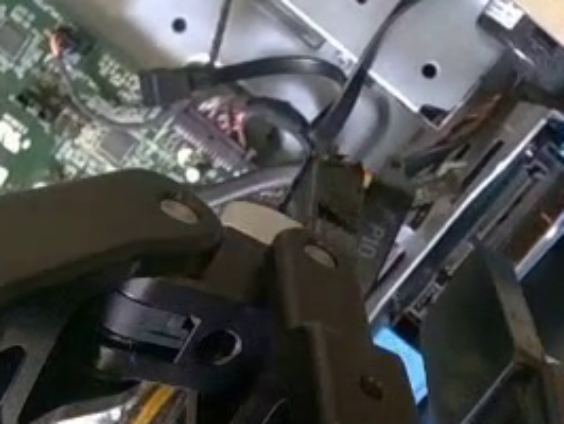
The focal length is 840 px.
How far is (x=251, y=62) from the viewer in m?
0.337

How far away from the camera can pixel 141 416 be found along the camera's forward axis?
0.303 metres

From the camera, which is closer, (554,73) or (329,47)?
(554,73)

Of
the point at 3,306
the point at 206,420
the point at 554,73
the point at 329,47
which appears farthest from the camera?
the point at 329,47

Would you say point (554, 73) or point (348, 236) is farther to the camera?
point (554, 73)

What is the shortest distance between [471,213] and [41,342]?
15.2cm

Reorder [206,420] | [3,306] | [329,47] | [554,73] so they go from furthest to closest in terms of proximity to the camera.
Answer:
[329,47], [554,73], [206,420], [3,306]

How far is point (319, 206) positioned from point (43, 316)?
0.176 feet

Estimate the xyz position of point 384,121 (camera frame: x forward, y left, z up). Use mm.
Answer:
(358, -44, 38)

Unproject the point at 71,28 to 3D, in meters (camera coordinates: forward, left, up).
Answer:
(0.355, 0.083, 0.073)

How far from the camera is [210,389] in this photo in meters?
0.110

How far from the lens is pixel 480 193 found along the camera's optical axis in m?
0.224

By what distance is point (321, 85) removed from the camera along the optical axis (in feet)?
1.165

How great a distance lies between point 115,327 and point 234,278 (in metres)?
0.016

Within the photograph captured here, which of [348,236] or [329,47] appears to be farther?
[329,47]

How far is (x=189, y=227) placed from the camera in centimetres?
10.8

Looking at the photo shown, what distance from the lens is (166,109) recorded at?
1.171ft

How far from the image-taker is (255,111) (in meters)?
0.342

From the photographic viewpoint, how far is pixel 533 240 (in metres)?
0.219

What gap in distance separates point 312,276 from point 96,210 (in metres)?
0.029

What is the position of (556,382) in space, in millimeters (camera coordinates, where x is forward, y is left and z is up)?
(116, -39, -24)

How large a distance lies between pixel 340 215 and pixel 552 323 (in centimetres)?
19.3

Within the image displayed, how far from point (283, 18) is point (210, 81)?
4.6 centimetres
